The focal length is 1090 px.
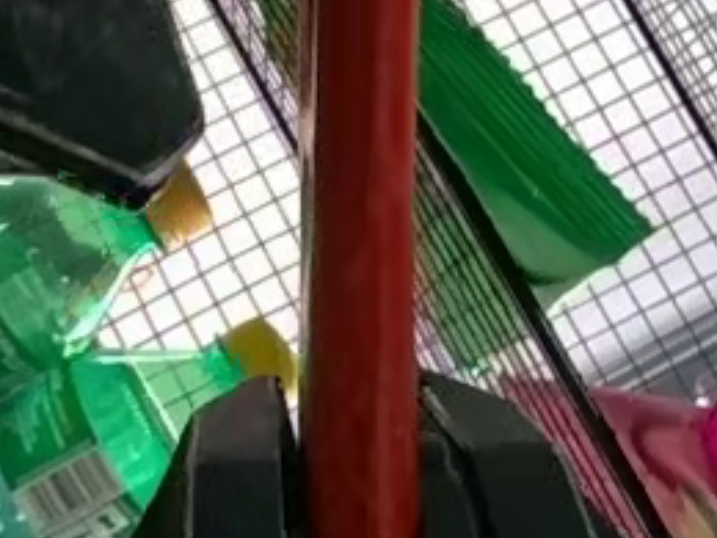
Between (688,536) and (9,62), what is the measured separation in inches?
6.39

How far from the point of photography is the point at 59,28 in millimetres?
65

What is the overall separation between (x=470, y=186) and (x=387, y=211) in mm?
143

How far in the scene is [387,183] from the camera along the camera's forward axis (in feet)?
0.233

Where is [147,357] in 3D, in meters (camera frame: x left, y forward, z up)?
(0.065, 0.329, -0.027)

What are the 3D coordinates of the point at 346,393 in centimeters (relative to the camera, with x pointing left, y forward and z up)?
(0.1, 7.0, -0.8)

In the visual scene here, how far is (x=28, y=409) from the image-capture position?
309mm

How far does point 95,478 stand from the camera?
30.2 centimetres

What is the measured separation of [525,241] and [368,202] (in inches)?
5.53

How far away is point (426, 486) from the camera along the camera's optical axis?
0.076 metres

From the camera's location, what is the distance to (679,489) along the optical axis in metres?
0.193

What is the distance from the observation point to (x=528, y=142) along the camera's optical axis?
8.00 inches

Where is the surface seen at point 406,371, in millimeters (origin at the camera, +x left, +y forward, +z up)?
(-3, 70, -7)

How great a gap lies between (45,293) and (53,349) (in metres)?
0.017

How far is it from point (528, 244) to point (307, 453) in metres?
0.141

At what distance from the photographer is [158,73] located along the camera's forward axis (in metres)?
0.069

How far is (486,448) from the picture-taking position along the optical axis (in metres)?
0.079
